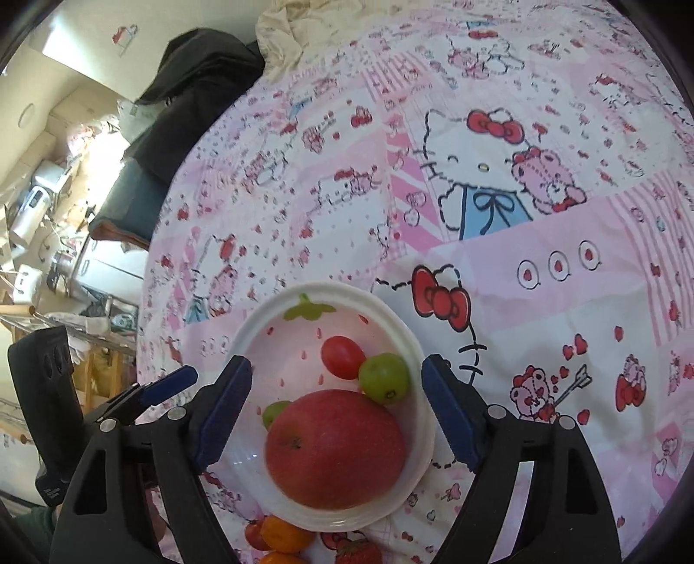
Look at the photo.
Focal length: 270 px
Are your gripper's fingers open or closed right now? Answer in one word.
Open
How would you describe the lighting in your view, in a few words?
Bright and fairly even
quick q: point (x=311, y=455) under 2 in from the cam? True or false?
false
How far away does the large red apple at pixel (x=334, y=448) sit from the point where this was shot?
about 4.6 in
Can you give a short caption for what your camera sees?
Gripper over fruit on a cartoon-print cloth
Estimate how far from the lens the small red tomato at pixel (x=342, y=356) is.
about 7.1 in
